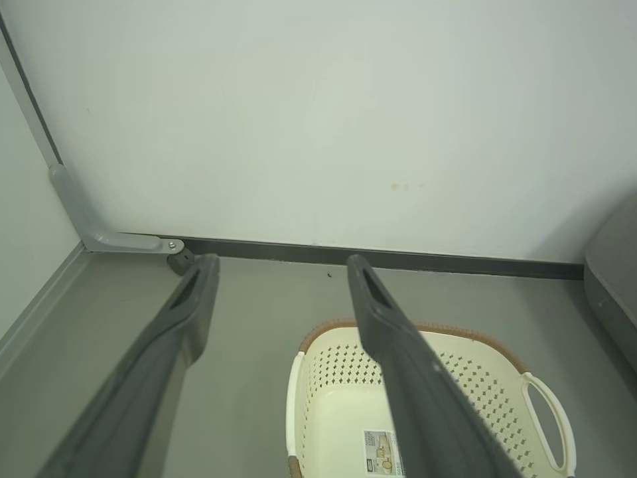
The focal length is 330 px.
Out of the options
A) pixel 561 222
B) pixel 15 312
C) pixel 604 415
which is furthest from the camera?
pixel 561 222

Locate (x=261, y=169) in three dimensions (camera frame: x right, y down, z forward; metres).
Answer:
(-0.105, -0.126, 0.585)

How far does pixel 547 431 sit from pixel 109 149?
864 mm

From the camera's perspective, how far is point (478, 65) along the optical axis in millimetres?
489

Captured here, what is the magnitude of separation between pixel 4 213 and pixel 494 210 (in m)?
0.840

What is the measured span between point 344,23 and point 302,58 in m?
0.072

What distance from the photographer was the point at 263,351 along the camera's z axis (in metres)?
0.545

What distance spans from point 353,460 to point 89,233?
24.42 inches

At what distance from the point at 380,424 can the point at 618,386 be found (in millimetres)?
433

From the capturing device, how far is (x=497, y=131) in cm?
54.9

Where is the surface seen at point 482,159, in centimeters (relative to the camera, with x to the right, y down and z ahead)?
(27.7, -13.5, 57.9)

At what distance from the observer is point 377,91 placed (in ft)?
1.668

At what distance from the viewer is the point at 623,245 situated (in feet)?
1.905

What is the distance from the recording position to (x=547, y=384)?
558 mm

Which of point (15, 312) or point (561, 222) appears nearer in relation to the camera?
point (15, 312)

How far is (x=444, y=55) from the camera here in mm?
481

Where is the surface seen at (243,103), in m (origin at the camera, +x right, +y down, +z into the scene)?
(-0.121, -0.218, 0.513)

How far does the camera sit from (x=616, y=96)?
0.514 m

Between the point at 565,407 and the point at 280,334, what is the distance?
1.572 ft

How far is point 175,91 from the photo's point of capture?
497mm

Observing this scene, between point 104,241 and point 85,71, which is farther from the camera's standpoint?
point 104,241

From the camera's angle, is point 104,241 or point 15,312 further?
point 104,241

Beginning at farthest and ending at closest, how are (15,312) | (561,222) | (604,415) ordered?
1. (561,222)
2. (604,415)
3. (15,312)
